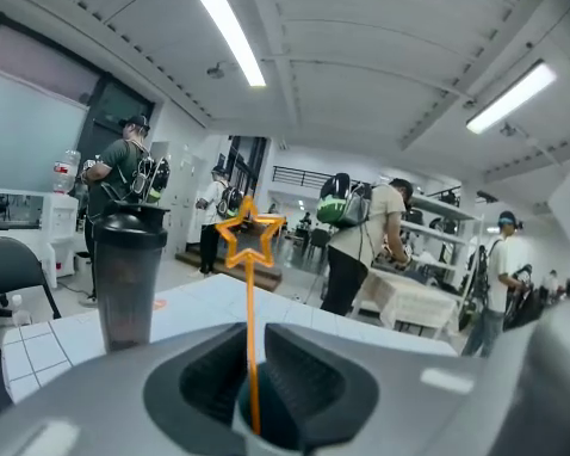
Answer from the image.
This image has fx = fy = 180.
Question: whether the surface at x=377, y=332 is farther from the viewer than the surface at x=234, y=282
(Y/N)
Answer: N

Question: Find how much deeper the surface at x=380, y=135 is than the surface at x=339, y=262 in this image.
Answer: Approximately 1.67 m

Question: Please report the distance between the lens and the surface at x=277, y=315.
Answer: Approximately 0.43 m

